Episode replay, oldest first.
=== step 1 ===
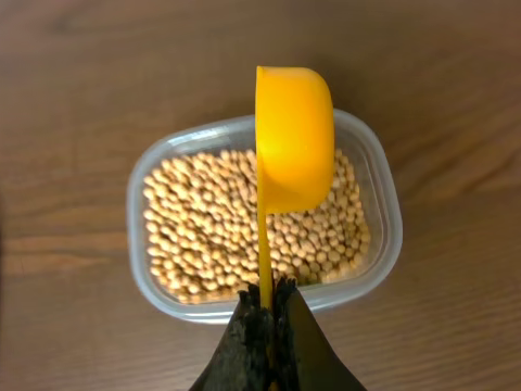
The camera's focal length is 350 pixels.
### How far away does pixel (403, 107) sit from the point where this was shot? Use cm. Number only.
29.6

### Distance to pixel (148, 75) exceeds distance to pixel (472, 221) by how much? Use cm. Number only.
6.2

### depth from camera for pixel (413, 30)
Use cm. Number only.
31.4

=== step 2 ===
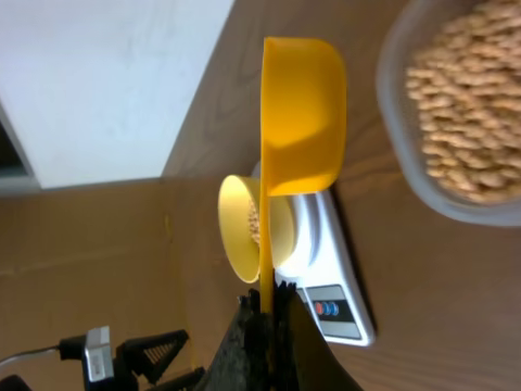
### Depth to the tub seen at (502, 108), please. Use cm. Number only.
16.5

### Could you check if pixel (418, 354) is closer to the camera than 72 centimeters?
yes

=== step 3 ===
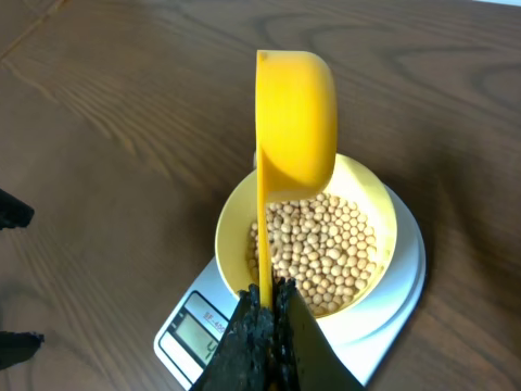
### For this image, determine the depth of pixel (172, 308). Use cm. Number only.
32.3

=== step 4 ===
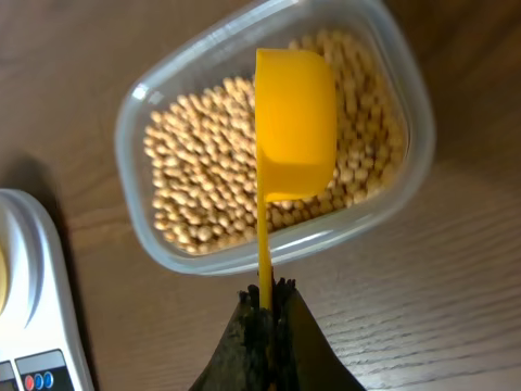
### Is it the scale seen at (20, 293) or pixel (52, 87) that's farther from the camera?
pixel (52, 87)

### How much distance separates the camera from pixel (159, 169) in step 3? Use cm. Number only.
41.2

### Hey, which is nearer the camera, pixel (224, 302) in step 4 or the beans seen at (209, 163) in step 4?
beans seen at (209, 163) in step 4

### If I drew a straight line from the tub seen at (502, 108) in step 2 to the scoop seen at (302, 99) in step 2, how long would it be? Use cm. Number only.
11.3

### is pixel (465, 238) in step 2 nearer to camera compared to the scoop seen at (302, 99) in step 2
no

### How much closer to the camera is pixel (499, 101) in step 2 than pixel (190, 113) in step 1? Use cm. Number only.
14.8

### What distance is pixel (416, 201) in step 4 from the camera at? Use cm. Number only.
20.5

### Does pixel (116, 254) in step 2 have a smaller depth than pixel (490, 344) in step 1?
no

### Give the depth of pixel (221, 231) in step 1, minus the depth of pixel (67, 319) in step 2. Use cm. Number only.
-75.1

